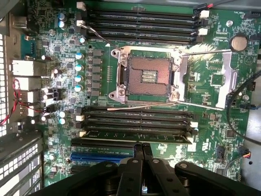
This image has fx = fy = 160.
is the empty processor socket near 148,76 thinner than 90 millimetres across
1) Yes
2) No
1) Yes
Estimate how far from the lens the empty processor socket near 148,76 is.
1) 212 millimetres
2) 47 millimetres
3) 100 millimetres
1) 212 millimetres
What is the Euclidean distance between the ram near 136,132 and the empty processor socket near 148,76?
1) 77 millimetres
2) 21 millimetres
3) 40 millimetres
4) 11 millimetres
1) 77 millimetres
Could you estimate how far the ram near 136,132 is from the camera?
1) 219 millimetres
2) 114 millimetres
1) 219 millimetres
